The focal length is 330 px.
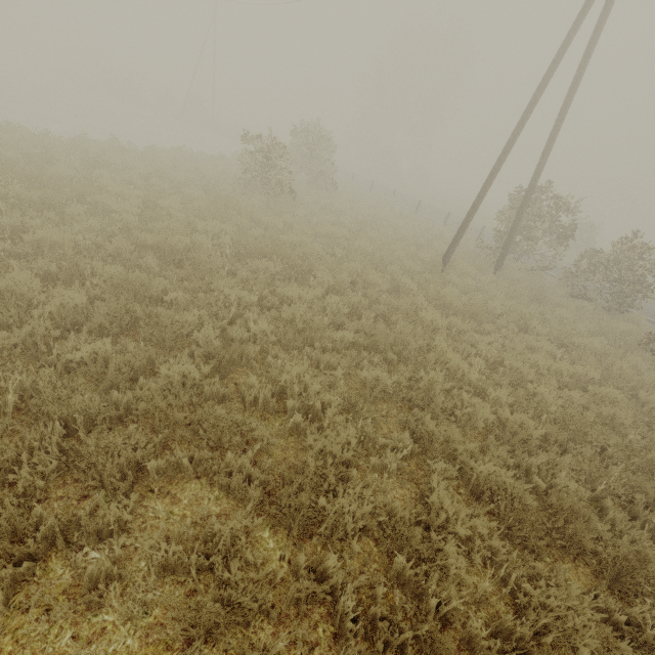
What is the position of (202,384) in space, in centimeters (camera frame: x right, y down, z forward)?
(-168, 76, 439)

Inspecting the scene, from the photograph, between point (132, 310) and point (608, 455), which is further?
point (608, 455)

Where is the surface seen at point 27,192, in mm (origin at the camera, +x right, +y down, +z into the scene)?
(-6893, -3088, 7516)

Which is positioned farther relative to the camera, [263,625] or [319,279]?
[319,279]

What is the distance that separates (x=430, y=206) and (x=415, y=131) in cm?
2368

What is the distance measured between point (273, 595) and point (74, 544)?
1.69 m

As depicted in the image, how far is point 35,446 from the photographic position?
2.99m

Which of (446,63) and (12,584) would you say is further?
(446,63)

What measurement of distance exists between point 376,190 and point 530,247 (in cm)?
1637

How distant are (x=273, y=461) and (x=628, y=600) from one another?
13.5 feet

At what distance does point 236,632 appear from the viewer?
2490 millimetres

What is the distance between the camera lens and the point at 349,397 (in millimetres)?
4727

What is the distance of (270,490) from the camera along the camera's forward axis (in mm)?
3504

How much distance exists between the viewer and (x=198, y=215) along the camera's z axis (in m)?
9.38

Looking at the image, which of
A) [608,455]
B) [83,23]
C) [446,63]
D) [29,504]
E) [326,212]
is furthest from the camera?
[83,23]

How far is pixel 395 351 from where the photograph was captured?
639 centimetres

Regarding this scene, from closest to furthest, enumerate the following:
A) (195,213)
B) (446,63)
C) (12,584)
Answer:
(12,584)
(195,213)
(446,63)

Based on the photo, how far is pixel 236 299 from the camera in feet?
19.2

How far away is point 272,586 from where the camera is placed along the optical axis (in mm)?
2793

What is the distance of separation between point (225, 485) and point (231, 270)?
202 inches

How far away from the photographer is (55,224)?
22.9ft

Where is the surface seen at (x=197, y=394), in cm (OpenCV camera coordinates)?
(-174, 89, 436)
